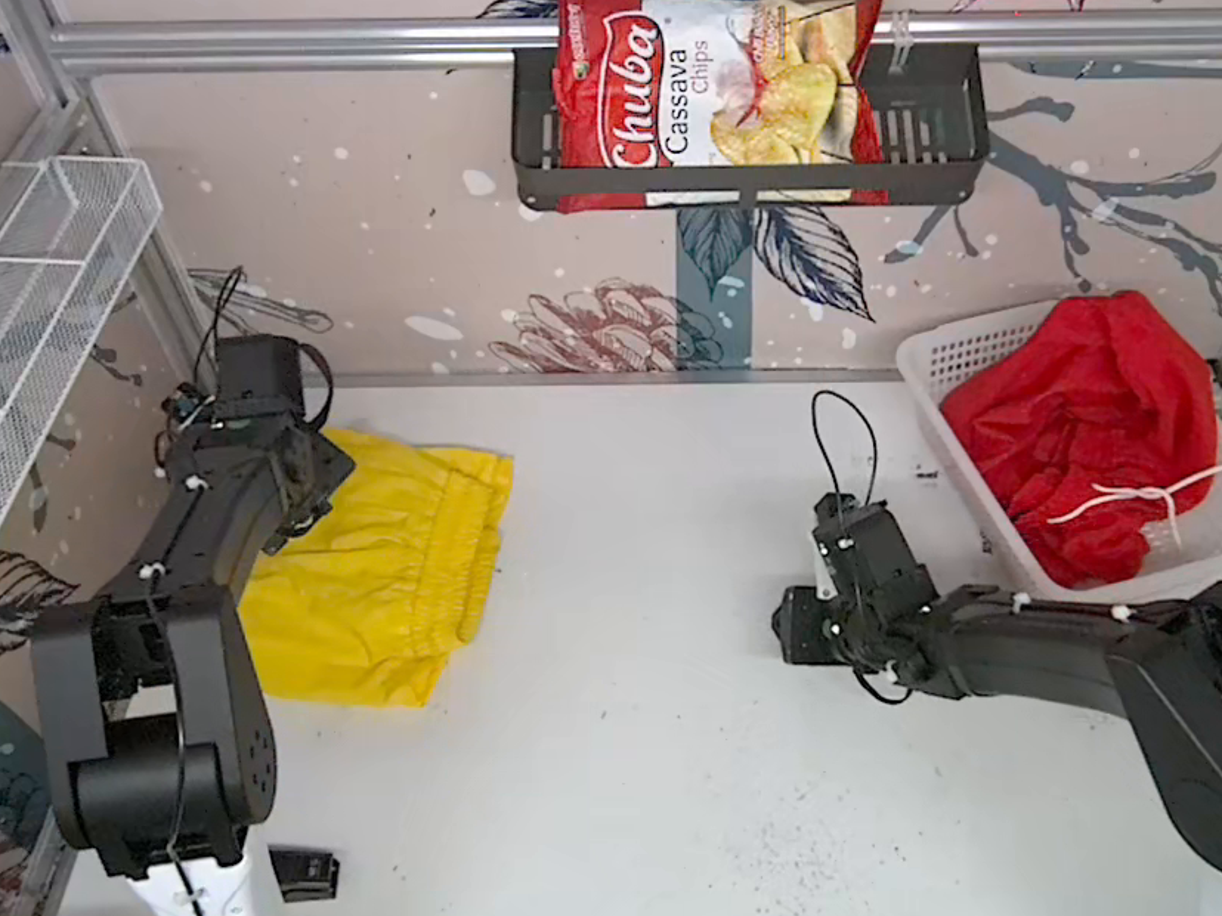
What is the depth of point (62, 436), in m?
1.01
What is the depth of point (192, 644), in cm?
52.7
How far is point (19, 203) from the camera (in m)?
0.88
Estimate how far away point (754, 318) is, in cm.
124.8
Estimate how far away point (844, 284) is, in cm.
122.1
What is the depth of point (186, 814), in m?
0.53
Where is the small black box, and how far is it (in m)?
(311, 873), 0.843 m
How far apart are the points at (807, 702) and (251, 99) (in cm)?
77.5
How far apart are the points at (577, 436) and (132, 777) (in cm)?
81.8
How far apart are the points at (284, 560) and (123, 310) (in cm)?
34.8
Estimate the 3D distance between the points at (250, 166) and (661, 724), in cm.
69.2
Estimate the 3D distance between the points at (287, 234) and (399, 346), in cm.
18.8
